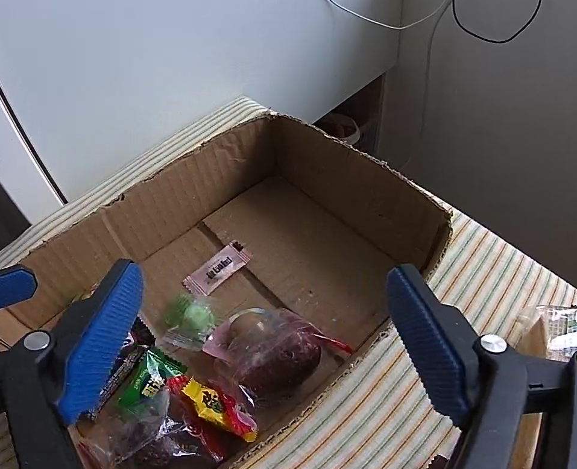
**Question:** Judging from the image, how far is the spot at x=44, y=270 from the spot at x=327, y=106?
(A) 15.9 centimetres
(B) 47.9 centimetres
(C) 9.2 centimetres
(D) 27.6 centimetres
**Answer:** (B)

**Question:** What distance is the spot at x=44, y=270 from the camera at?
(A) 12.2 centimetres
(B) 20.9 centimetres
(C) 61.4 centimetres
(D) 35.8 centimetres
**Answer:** (B)

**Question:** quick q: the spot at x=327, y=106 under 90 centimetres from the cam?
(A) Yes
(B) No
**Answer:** (A)

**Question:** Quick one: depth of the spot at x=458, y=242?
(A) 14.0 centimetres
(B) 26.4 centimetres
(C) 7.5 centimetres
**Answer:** (B)

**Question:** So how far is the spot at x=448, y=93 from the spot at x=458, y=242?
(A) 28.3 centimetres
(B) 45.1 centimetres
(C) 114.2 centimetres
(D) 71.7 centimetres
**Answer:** (B)

